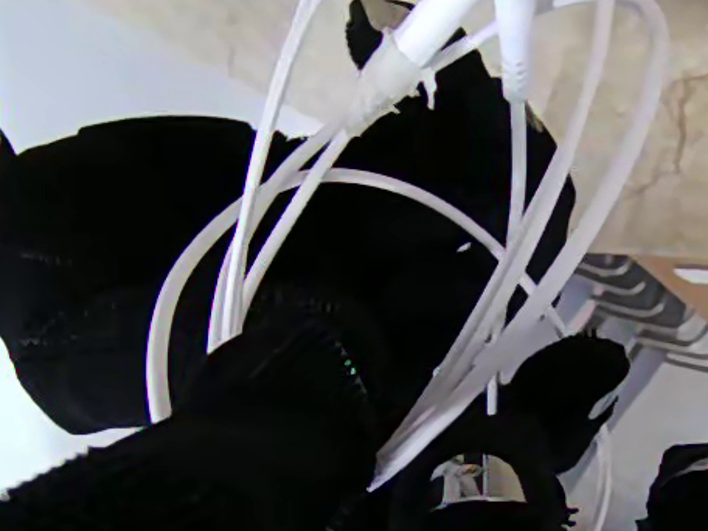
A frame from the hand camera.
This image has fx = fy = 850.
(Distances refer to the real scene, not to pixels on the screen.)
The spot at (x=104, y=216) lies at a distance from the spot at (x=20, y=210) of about 1.7 cm.
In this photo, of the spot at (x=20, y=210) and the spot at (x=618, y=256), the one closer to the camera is the spot at (x=20, y=210).
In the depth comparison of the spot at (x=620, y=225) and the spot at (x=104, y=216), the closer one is the spot at (x=104, y=216).
